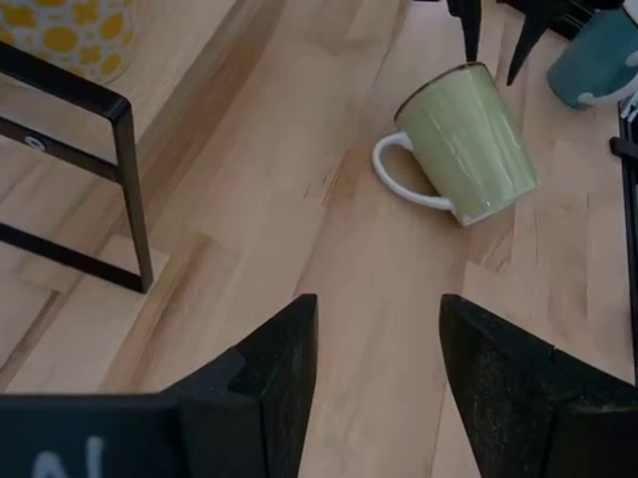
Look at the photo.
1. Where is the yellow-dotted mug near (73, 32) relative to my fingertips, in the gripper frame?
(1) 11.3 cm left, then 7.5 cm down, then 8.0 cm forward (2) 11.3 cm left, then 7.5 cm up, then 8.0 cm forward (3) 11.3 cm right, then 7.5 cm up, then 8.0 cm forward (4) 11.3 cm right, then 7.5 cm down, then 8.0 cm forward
2
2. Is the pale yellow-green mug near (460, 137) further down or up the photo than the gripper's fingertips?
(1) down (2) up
2
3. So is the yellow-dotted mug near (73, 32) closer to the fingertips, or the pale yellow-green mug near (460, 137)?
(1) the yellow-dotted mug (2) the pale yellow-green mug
1
